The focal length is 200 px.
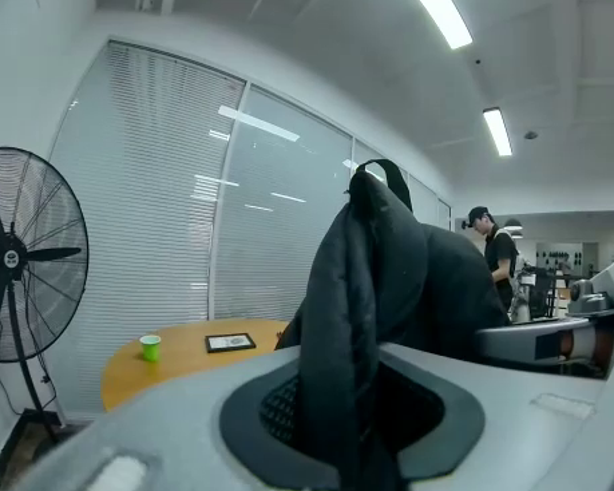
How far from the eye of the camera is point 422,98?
2173 millimetres

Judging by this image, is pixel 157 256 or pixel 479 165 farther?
pixel 479 165

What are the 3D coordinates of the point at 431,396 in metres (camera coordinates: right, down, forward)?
(0.043, 0.056, 0.054)

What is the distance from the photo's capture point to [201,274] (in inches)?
46.47

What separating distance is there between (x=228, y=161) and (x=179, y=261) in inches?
27.01

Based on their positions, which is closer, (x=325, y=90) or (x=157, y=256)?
(x=157, y=256)

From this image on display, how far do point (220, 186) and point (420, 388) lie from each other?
4.537 feet

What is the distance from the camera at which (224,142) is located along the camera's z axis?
1.232 m

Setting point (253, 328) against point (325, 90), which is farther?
point (325, 90)

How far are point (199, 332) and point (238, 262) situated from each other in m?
0.504

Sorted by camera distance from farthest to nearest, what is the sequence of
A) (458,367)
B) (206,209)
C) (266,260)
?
1. (266,260)
2. (206,209)
3. (458,367)

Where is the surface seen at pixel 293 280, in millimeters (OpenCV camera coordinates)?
(-105, 265, 1539)

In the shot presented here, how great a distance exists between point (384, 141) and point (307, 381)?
2.635 meters

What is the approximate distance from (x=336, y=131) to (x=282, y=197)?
890 millimetres

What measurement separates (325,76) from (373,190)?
223.1 cm

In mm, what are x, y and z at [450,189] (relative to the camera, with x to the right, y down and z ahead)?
(2940, -1199, 3473)

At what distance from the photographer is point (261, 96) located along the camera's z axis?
4.433 feet

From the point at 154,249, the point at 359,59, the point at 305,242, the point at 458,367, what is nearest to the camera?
the point at 458,367

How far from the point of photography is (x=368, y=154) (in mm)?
2010

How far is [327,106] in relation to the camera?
1664 mm

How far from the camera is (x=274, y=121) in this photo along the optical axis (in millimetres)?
1424

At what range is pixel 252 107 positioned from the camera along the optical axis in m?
1.320

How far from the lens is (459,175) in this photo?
3.367 m
